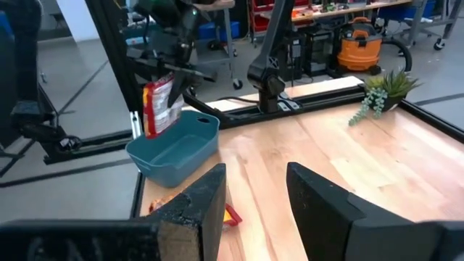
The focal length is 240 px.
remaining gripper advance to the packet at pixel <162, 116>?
About 0.328 m
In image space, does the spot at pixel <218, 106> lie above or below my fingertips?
Above
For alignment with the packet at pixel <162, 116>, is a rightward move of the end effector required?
No
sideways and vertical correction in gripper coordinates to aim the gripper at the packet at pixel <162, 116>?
0.145 m to the left; 0.071 m down
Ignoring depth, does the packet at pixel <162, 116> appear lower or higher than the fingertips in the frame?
Higher
